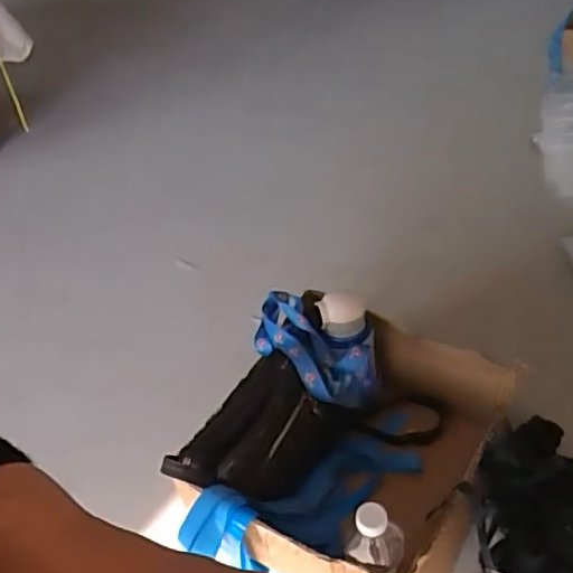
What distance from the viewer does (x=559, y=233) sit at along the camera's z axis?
1.372 metres

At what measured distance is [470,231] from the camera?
1492 millimetres

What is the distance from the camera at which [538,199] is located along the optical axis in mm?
1355

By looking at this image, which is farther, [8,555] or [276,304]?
[276,304]

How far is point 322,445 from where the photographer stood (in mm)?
925

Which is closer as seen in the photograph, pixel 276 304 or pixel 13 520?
pixel 13 520

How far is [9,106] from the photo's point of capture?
1926 mm

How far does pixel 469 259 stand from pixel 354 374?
2.291 ft

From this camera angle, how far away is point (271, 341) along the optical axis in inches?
38.41

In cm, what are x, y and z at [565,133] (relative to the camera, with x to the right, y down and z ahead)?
(29.1, -15.9, 67.2)

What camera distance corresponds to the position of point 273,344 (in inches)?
38.05

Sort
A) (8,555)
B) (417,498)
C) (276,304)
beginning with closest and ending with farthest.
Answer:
1. (8,555)
2. (417,498)
3. (276,304)

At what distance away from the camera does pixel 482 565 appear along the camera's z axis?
0.813m

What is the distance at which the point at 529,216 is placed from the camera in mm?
1394

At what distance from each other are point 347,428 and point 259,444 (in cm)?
18.5

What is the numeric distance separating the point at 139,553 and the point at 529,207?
1.299 metres

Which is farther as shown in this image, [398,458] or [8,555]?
[398,458]

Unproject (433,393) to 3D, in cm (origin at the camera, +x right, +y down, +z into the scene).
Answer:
(23.7, 17.2, 103.6)

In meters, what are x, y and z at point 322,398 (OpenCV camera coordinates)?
(0.052, 0.161, 0.923)

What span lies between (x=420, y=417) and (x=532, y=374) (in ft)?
0.950

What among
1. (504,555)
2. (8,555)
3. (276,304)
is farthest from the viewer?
(276,304)

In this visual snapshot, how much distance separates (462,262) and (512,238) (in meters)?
0.142

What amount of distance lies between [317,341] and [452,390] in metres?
0.228
